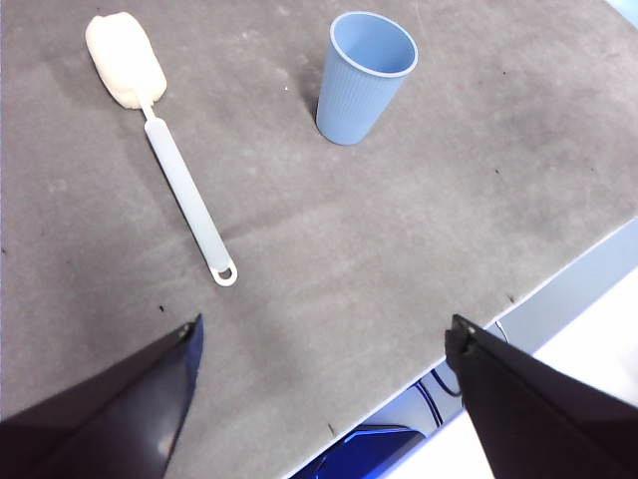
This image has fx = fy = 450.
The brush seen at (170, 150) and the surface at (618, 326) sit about 0.470 meters from each other.
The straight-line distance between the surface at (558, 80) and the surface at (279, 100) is 0.415 meters.
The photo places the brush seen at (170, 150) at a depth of 0.393 meters.
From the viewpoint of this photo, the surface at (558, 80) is 0.643 meters away.
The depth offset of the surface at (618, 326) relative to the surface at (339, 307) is 0.076 meters.
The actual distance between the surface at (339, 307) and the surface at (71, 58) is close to 0.356 meters.
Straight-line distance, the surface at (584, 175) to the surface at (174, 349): 0.580 meters.
